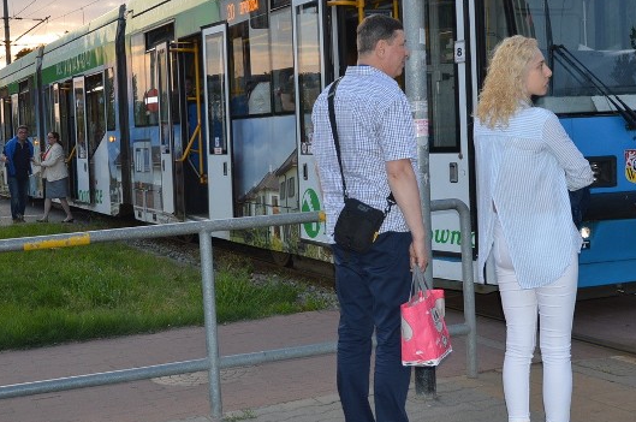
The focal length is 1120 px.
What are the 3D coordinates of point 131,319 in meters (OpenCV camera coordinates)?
(-1.54, 0.89, 9.33)

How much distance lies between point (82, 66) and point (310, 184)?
10191 mm

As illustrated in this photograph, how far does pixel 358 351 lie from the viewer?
5.08 meters

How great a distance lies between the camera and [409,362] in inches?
196

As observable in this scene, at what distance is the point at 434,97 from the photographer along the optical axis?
8.61 m

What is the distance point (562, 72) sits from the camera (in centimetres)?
809

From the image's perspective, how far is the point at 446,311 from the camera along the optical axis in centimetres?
946

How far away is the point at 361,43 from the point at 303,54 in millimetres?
5095

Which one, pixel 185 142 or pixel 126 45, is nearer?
pixel 185 142

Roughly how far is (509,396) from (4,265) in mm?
9967

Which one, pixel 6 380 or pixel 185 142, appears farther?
pixel 185 142

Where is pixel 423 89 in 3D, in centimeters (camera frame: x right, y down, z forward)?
(59, -68, 629)

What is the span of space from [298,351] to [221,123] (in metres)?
6.57

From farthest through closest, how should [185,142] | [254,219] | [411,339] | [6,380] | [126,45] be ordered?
[126,45], [185,142], [6,380], [254,219], [411,339]

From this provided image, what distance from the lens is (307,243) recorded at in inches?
425

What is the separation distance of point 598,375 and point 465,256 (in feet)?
4.00

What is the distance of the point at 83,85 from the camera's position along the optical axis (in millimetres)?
19409

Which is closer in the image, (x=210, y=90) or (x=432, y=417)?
(x=432, y=417)

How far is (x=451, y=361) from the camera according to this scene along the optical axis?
7.37 metres

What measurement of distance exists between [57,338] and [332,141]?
15.5ft

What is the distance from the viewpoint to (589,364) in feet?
23.5

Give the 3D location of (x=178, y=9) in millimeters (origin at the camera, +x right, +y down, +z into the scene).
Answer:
(-1733, -2510, 13880)

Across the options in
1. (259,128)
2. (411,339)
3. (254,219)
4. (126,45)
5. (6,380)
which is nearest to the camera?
(411,339)
